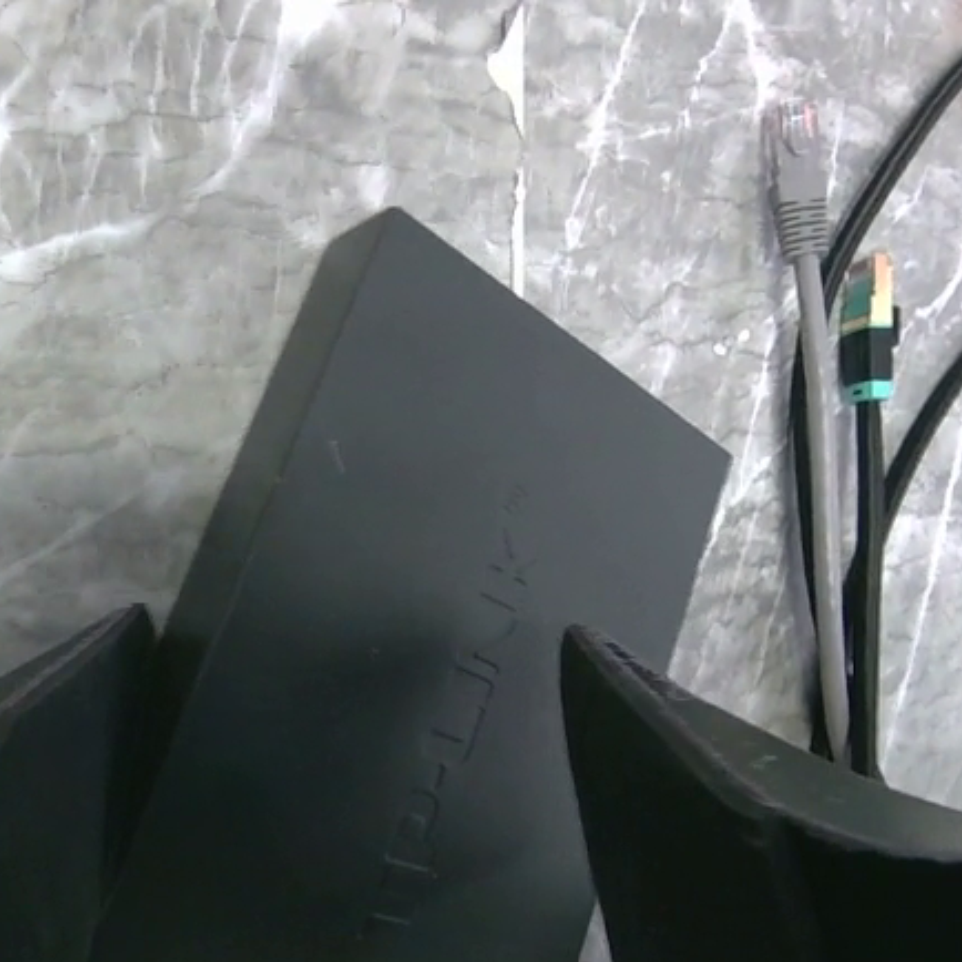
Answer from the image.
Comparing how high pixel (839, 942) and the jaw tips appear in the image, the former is lower.
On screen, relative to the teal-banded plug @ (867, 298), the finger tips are lower.
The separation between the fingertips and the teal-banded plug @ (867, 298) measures 19.5 centimeters.
